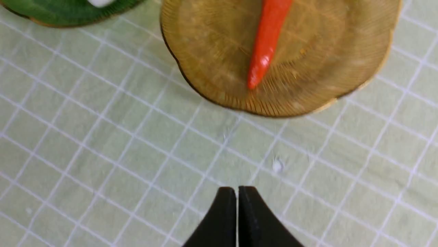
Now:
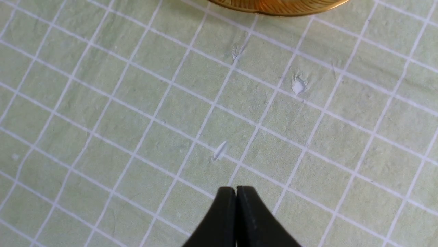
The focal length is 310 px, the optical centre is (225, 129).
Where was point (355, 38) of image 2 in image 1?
[328, 130]
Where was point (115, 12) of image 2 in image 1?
[125, 92]
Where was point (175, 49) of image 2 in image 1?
[175, 125]
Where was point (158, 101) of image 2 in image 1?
[157, 170]
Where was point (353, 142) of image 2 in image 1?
[321, 218]
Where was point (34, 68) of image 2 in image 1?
[49, 133]
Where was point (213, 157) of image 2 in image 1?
hidden
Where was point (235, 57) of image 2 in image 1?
[226, 137]
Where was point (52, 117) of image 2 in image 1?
[63, 178]
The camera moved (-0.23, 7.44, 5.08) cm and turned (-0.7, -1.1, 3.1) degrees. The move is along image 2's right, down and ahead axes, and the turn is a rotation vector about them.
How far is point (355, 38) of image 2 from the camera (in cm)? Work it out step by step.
Same point in image 1: (328, 130)
Lens distortion: small
Without the rotation = (328, 130) rotated by (0.7, 1.1, -3.1) degrees = (334, 120)
Parallax in y = 120 − 38 = 82 px
Pixels from centre = 120 − 129 = -9 px
Depth = (focal length × move down − pixels from centre × move ahead) ÷ parallax = (310 × 7.44 − (-9) × 5.08) ÷ 82 = (2306.4 − (-45.72)) ÷ 82 = 2352.12 ÷ 82 = 28.7 cm
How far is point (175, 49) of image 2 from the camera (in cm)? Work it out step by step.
Same point in image 1: (175, 125)
Lens distortion: small
Without the rotation = (175, 125) rotated by (0.7, 1.1, -3.1) degrees = (181, 124)
Parallax in y = 124 − 49 = 75 px
Pixels from centre = 124 − 129 = -5 px
Depth = (focal length × move down − pixels from centre × move ahead) ÷ parallax = (310 × 7.44 − (-5) × 5.08) ÷ 75 = (2306.4 − (-25.4)) ÷ 75 = 2331.8 ÷ 75 = 31.1 cm
